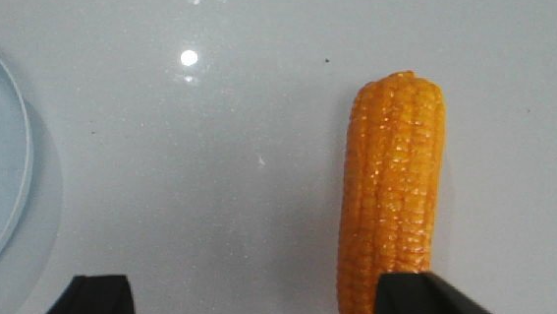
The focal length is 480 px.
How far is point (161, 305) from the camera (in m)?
0.252
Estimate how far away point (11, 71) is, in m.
0.300
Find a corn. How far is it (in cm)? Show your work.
Position in the image: (395, 140)
Edges: (341, 217), (432, 224)
Apparent span = √((432 − 341)² + (224 − 217)²) = 91 px
Real span ≈ 3.9 cm
Depth = focal length × real span / apparent span = 480 × 3.9 / 91 = 20.6 cm
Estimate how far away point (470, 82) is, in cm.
26.6
